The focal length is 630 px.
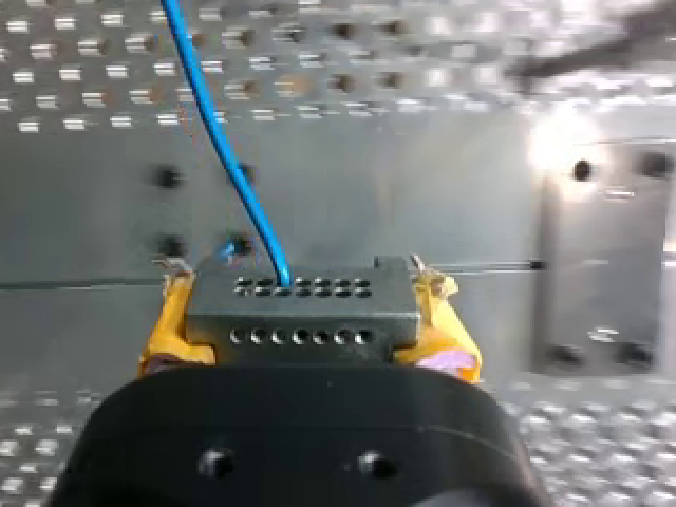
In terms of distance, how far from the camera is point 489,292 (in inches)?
11.04

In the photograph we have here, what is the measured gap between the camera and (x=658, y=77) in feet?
0.86

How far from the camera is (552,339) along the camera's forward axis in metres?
0.28

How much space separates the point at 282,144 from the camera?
0.27m

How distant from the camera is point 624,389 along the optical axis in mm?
291

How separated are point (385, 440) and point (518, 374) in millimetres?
229

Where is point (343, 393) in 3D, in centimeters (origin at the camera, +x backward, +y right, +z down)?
(-8.2, 0.1, 1.8)

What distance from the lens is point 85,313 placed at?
0.924ft

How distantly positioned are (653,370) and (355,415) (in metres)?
0.25

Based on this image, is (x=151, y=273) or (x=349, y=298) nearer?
(x=349, y=298)

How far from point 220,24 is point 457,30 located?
95 millimetres

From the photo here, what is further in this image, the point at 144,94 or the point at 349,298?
the point at 144,94

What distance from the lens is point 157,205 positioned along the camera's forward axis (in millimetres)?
271

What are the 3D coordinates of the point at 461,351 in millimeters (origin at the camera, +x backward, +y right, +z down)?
(-120, 23, 18)

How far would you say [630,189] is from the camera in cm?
26.7

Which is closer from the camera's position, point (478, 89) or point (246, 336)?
point (246, 336)

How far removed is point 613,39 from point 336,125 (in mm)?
113

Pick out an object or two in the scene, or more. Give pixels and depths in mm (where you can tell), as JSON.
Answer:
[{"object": "blue cable", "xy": [224, 148]}, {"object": "grey connector", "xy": [298, 317], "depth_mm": 119}]
